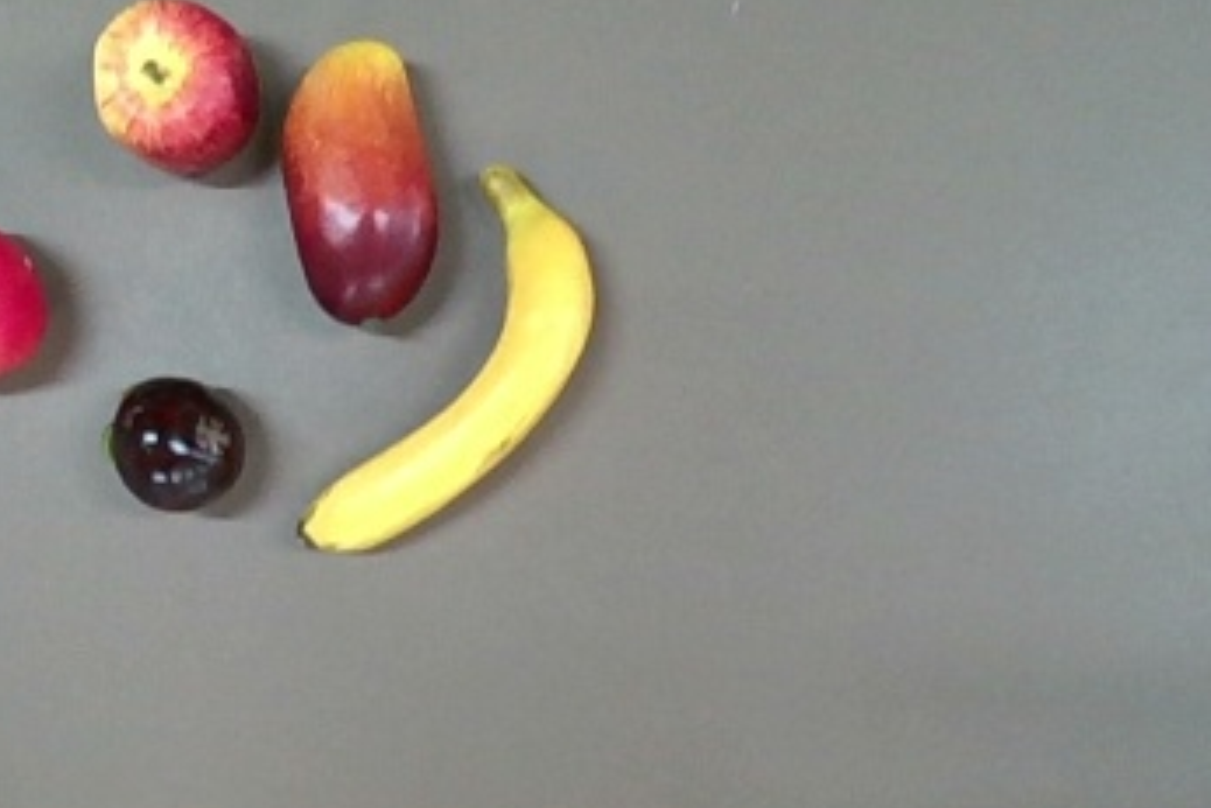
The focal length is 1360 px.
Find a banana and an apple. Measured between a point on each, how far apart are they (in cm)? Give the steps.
Banana: at (453, 449), depth ≈ 59.6 cm
Apple: at (173, 71), depth ≈ 57.1 cm
Difference across the image ≈ 19.7 cm
Depth difference = 59.6 − 57.1 = 2.5 cm
Distance = √(difference across the image² + depth difference²) = √(19.7² + 2.5²) = 19.9 cm
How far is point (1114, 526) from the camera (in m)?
0.61
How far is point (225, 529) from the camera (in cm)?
65.1
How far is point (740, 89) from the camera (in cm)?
60.7
